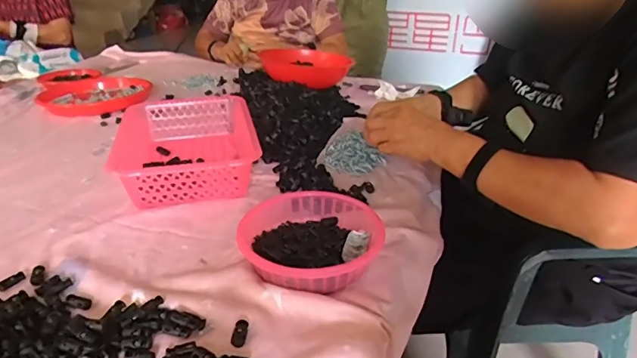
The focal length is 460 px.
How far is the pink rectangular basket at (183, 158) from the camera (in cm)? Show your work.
Edges: (109, 152), (261, 151)
Real size ~ 26.2 cm
Apparent size = sqrt((261 - 109)**2 + (152 - 151)**2) = 152 px
Depth = focal length * real size / apparent size = 460 * 26.2 / 152 = 79.3 cm
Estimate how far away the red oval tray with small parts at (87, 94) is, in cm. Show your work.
Edges: (35, 101), (153, 86)
Real size ~ 29.0 cm
Apparent size = sqrt((153 - 35)**2 + (101 - 86)**2) = 119 px
Depth = focal length * real size / apparent size = 460 * 29.0 / 119 = 112.1 cm
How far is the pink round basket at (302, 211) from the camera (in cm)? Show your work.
Edges: (236, 242), (384, 242)
Real size ~ 18.4 cm
Apparent size = 384 - 236 = 148 px
Depth = focal length * real size / apparent size = 460 * 18.4 / 148 = 57.2 cm
